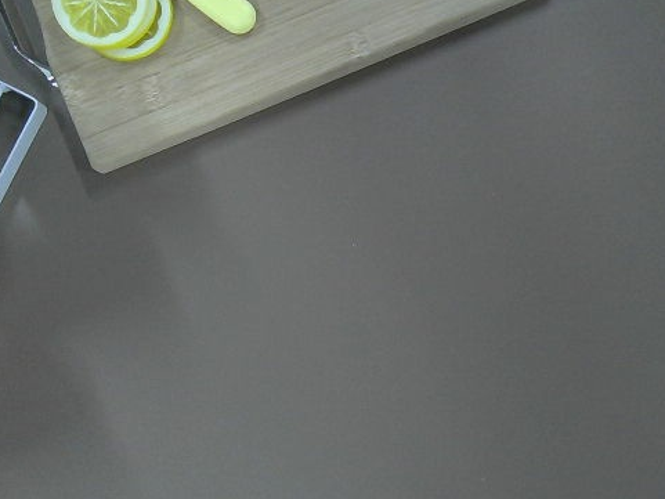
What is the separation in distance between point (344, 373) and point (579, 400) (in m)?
0.154

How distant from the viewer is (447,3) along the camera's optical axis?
1.374 ft

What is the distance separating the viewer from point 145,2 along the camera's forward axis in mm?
399

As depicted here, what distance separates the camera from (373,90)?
429 millimetres

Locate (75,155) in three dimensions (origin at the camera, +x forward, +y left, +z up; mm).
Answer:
(423, 166, 60)

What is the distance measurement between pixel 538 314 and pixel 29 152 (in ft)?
1.134

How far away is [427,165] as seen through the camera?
0.424 m

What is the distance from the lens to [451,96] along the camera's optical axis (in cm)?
42.9

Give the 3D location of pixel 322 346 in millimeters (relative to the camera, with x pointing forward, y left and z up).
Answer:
(412, 6, -62)

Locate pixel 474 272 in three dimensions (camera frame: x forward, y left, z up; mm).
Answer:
(417, -93, -15)

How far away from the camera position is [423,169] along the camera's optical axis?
16.69 inches

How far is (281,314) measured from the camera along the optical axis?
1.358 ft

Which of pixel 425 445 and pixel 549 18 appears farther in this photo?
pixel 549 18

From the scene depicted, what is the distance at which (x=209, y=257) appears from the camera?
0.417 meters

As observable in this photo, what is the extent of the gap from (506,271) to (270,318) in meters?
0.157

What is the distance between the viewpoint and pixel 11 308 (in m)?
0.414

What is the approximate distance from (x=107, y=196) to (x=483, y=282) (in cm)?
25.0

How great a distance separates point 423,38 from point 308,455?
278 millimetres

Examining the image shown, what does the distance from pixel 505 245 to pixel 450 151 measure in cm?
7.2
